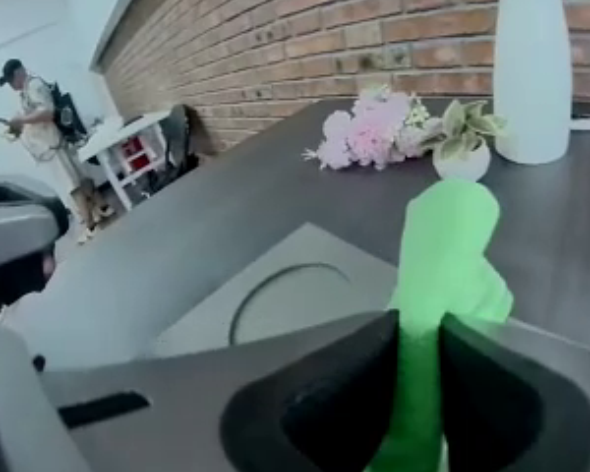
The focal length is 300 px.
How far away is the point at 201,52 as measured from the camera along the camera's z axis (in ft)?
3.812

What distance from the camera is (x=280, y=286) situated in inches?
8.17

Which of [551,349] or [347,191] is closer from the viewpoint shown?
[551,349]

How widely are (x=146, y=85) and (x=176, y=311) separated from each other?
88.65 inches

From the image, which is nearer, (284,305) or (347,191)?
(284,305)

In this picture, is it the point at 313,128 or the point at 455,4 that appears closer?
the point at 455,4

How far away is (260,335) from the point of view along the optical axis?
18.3 centimetres

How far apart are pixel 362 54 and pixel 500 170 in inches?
19.05

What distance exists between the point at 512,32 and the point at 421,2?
0.326 metres

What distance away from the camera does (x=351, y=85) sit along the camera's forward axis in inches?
26.69

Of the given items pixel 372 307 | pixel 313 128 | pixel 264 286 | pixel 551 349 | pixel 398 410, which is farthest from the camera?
pixel 313 128

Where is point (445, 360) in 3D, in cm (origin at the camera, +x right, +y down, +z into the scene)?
(4.9, 4.6, 9.5)

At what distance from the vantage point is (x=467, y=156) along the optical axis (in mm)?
229

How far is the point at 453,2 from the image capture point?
368 millimetres

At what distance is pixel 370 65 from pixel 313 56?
19.2cm

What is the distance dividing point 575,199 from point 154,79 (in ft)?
7.331

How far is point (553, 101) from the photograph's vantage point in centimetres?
19.7

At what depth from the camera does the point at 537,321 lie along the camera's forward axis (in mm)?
148

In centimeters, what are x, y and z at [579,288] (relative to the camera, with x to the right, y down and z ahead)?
(18.5, 4.9, 14.3)

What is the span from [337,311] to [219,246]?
23.4 centimetres

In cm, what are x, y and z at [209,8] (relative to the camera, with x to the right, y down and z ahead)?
(-37.9, -78.3, 94.4)

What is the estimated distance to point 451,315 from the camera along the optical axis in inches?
3.71

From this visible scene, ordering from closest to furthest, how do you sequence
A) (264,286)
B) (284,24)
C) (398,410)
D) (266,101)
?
(398,410) → (264,286) → (284,24) → (266,101)
